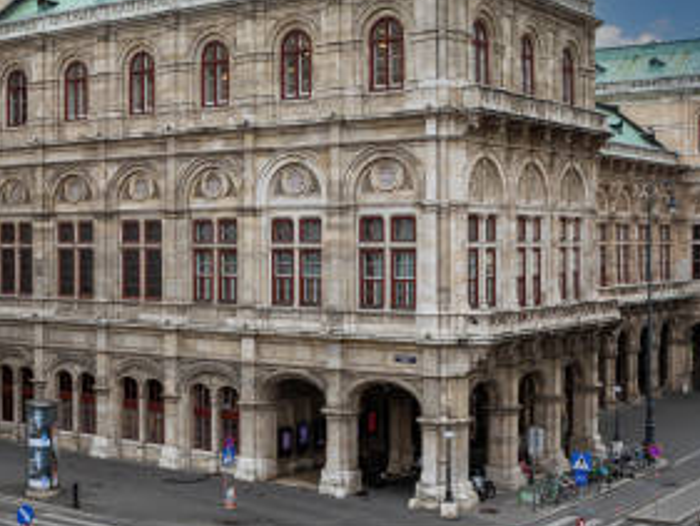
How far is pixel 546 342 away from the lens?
4884cm

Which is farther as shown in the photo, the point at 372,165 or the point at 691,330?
the point at 691,330

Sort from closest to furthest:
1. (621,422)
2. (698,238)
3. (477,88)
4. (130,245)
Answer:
(477,88) < (130,245) < (621,422) < (698,238)

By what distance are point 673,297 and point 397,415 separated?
3191 centimetres

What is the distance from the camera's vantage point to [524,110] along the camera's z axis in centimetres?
4657

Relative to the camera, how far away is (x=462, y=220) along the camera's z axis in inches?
1699

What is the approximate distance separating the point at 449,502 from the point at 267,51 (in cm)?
1868

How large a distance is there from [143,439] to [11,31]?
20698 mm

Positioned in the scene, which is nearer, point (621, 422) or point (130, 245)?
point (130, 245)

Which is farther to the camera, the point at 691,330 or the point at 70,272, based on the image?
the point at 691,330

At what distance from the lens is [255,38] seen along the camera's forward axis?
1847 inches

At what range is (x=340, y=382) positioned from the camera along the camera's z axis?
147ft

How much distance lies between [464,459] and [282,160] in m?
13.3

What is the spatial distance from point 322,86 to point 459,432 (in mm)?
14029

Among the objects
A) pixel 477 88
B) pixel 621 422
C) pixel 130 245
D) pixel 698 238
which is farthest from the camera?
pixel 698 238

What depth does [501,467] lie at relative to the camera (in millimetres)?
46519

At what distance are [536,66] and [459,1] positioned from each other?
23.7 ft

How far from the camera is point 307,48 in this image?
4613 cm

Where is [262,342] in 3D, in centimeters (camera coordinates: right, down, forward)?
(-349, 315, 4674)

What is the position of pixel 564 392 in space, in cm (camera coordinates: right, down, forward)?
(917, 553, 5252)

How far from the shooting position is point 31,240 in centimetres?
5549

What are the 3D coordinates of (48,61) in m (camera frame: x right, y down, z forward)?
(-14.21, -9.51, 53.62)

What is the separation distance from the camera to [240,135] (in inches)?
1864
